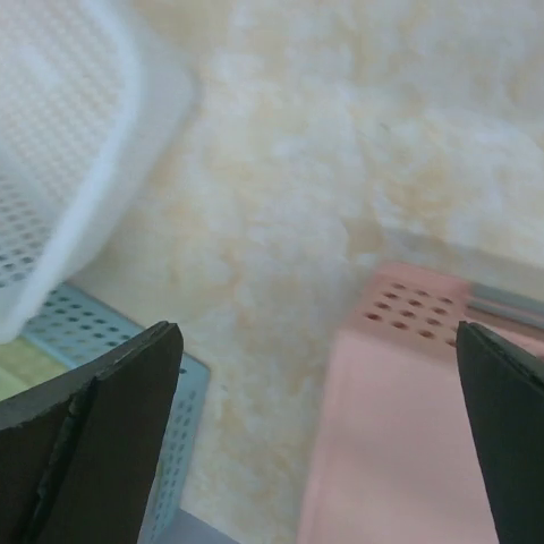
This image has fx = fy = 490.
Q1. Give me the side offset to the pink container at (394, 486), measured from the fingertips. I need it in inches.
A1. Right by 1.7 in.

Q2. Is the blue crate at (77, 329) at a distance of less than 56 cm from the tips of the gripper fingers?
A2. Yes.

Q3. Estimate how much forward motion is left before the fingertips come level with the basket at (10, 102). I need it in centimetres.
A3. Around 30.8 cm.

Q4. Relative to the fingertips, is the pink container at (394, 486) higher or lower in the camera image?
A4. Lower.

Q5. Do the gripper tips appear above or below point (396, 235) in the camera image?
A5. Below.

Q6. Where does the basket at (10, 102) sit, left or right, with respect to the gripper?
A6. Left.

